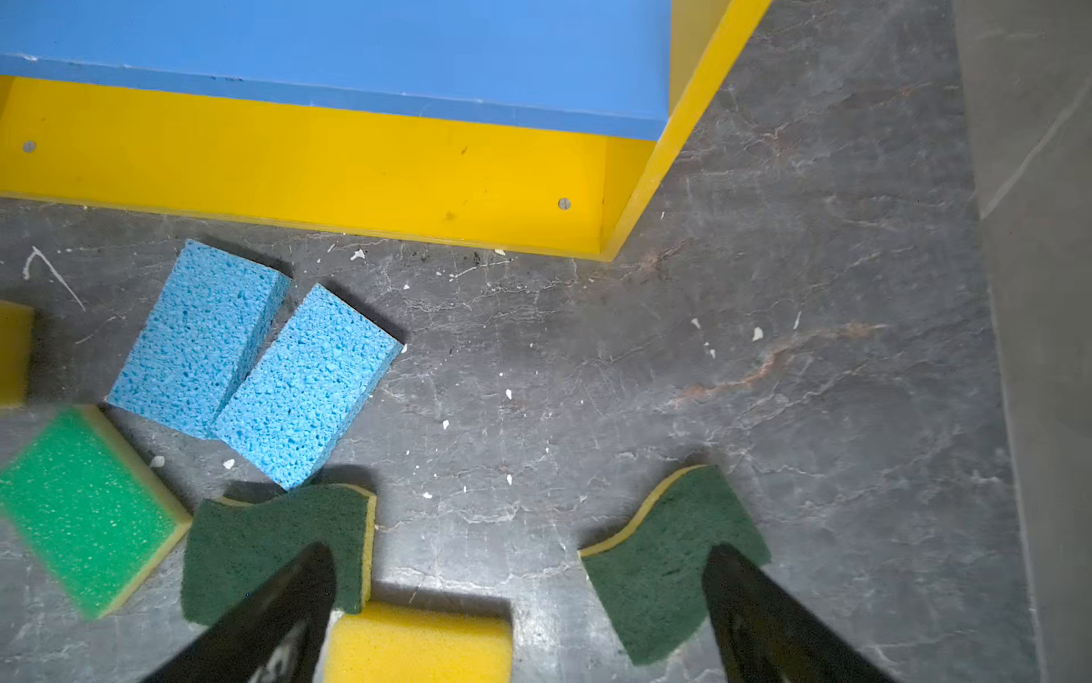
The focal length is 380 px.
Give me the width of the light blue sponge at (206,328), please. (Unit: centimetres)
8.1 cm
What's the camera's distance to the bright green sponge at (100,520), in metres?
0.250 m.
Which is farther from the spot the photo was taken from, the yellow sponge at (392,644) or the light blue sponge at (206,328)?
The light blue sponge is more distant.
